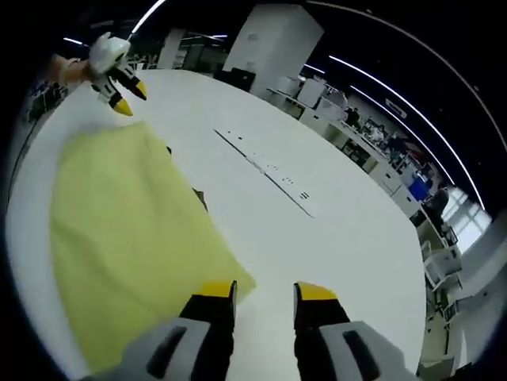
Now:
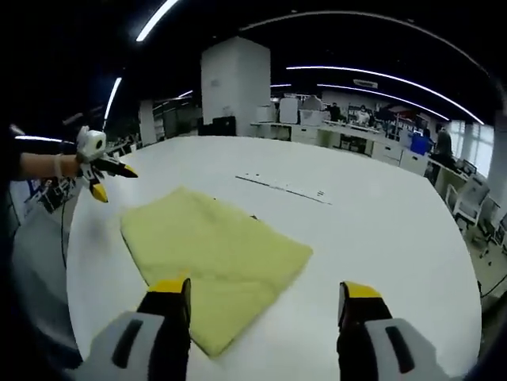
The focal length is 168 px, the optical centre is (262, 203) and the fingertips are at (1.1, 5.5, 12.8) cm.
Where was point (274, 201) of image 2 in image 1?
[241, 181]
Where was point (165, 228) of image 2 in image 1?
[95, 173]
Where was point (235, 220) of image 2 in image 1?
[173, 192]
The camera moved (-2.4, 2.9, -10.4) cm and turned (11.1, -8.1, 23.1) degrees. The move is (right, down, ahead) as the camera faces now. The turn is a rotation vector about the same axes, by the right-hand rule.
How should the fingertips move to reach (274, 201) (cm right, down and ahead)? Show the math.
In image 1: (241, 181)
Lens distortion: small
Corrected for the turn = (241, 181) rotated by (-11.1, 8.1, -23.1) degrees = (264, 218)
Disparity in y = 218 - 201 = 17 px
Pixels from centre = 218 - 203 = 15 px
Depth = (focal length · move down - pixels from centre · move ahead) / disparity = (168 · 2.9 - 15 · (-10.4)) / 17 = (487.2 - (-156)) / 17 = 643.2 / 17 = 37.8 cm
Right of the camera = (x - centre x) · depth / focal length = (274 - 262) · 37.8 / 168 = 2.7 cm
Down from the camera = (y - centre y) · depth / focal length = (201 - 203) · 37.8 / 168 = -0.4 cm
From the fingertips = (right, down, depth) - fingertips = (2.7, -0.4, 37.8) - (1.1, 5.5, 12.8) = (1.6, -5.9, 25.0) cm
If I closed now, would that point be between the fingertips? no
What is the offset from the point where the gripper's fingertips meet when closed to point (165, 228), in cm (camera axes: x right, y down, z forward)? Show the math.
In image 1: (95, 173)
Lens distortion: too large to triangulate
Depth by eye ≈ 28.4 cm
Right of the camera ≈ -18.7 cm
Down from the camera ≈ 4.8 cm
From the fingertips = (right, down, depth) - fingertips = (-18.7, 4.8, 28.4) - (1.1, 5.5, 12.8) = (-19.8, -0.7, 15.6) cm
If I closed now, would that point be between the fingertips? no
